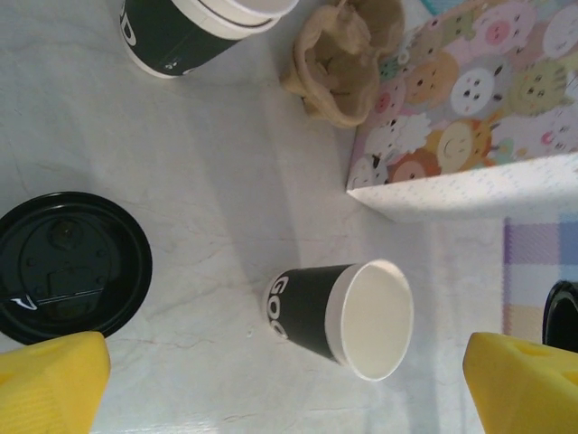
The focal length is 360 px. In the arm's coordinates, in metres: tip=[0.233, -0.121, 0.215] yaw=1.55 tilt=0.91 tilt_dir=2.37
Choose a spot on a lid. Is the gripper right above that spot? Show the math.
Lid: pixel (77, 258)
Going straight down, the gripper lands at: (102, 308)
Gap right in the picture ≈ -0.016 m
Gap up in the picture ≈ 0.031 m
Picture right, in the arm's axes = (cos(yaw), sin(yaw)) = (cos(1.55), sin(1.55)) = (0.021, 1.000)
Picture up, in the arm's axes = (-sin(yaw), cos(yaw)) = (-1.000, 0.021)
Move = gap right × picture right + gap up × picture up = -0.016 × (0.021, 1.000) + 0.031 × (-1.000, 0.021) = (-0.031, -0.015) m
Goal = tip + move = (0.233, -0.121) + (-0.031, -0.015) = (0.202, -0.136) m
Length of the move = √((-0.031)² + (-0.015)²) = 0.034 m
Lined up (within 0.02 m)? 0.034 ≥ 0.02, so no
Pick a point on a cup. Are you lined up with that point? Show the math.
Cup: pixel (338, 309)
Going straight down, the gripper lands at: (102, 308)
Gap right in the picture ≈ 0.126 m
Gap up in the picture ≈ -0.003 m
Picture right, in the arm's axes = (cos(yaw), sin(yaw)) = (cos(1.55), sin(1.55)) = (0.021, 1.000)
Picture up, in the arm's axes = (-sin(yaw), cos(yaw)) = (-1.000, 0.021)
Move = gap right × picture right + gap up × picture up = 0.126 × (0.021, 1.000) + (-0.003) × (-1.000, 0.021) = (0.006, 0.126) m
Goal = tip + move = (0.233, -0.121) + (0.006, 0.126) = (0.239, 0.005) m
Length of the move = √(0.006² + 0.126²) = 0.126 m
Lined up (within 0.02 m)? 0.126 ≥ 0.02, so no
